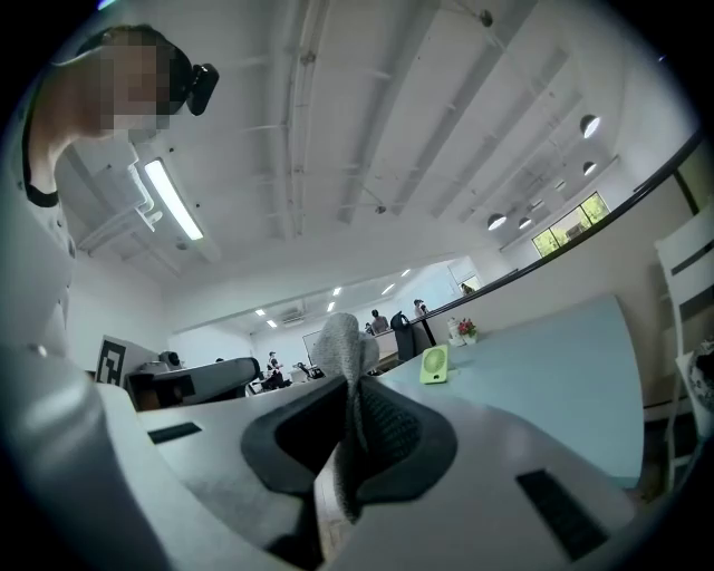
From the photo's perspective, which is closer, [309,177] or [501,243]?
[309,177]

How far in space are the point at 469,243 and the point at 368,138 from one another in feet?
14.46

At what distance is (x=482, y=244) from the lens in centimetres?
500.0

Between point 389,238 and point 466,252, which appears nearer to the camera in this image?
point 389,238

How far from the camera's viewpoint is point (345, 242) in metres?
3.49

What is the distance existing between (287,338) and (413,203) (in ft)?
19.53

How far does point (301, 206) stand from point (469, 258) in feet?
16.54

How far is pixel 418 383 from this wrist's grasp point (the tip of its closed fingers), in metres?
0.72

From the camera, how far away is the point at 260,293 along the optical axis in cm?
270.9

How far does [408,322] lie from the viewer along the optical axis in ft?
4.87

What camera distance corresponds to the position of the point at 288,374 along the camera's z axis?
5316 mm

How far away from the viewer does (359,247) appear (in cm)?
355.7

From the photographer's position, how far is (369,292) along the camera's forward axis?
19.151 ft

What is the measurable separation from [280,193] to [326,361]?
2708mm

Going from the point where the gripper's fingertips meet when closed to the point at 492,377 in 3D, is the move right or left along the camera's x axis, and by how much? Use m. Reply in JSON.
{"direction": "right", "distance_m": 0.429}

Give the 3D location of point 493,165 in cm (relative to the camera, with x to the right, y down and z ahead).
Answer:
(341.2, -314.6, 295.7)

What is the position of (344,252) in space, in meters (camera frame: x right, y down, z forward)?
(-0.276, -0.785, 3.407)

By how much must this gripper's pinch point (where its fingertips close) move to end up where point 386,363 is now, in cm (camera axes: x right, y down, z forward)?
(32.8, 75.0, 166.9)

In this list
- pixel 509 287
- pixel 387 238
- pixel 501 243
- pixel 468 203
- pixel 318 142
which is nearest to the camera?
pixel 509 287

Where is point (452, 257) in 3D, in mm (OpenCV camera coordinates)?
(2781, -991, 4526)

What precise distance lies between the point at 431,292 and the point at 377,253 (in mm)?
2898

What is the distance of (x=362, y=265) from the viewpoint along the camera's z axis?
11.222 feet

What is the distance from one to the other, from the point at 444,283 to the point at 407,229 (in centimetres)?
249.9

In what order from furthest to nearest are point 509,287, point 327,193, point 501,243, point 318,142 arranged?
point 501,243 > point 327,193 > point 318,142 > point 509,287

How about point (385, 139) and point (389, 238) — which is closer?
point (385, 139)

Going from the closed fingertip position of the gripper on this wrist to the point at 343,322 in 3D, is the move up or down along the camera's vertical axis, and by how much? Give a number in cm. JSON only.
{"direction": "up", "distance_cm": 3.0}

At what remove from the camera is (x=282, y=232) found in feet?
10.22
